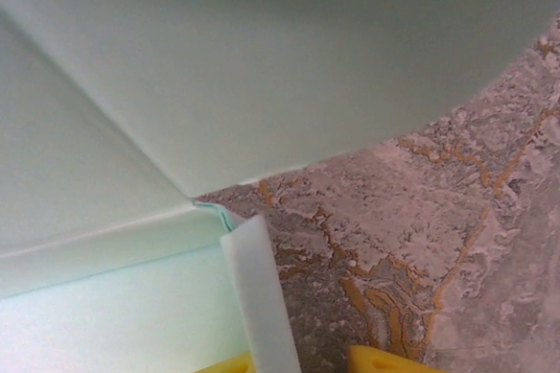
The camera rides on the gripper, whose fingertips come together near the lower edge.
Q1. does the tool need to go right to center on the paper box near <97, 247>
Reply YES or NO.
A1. NO.

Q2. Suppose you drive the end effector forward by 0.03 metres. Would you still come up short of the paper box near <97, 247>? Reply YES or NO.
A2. NO.

